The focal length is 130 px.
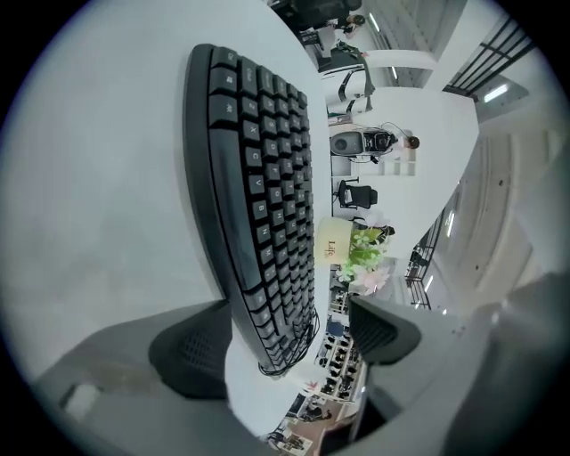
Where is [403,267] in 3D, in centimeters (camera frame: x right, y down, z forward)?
(378.5, 119.9, 353.2)

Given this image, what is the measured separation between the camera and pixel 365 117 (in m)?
1.89

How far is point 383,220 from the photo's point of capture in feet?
8.51

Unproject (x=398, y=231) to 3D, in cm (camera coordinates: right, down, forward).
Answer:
(244.8, -0.3, 250.4)

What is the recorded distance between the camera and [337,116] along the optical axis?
184.1 centimetres

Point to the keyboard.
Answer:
[259,196]

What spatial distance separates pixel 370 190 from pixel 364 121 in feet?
4.52

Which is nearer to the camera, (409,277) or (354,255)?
(354,255)

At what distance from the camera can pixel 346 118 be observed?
1.81 m

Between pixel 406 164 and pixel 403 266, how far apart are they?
10.844 ft

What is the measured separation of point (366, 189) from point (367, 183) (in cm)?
13.9

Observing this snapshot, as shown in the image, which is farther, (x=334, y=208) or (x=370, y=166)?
(x=334, y=208)

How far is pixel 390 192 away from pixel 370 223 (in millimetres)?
810

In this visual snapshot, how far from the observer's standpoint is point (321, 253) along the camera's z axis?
31.5 cm

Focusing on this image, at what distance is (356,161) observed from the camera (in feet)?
6.87

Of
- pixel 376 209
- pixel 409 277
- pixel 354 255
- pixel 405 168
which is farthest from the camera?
pixel 409 277

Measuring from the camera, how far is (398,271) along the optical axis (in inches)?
144.27

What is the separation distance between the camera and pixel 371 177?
2.35 meters
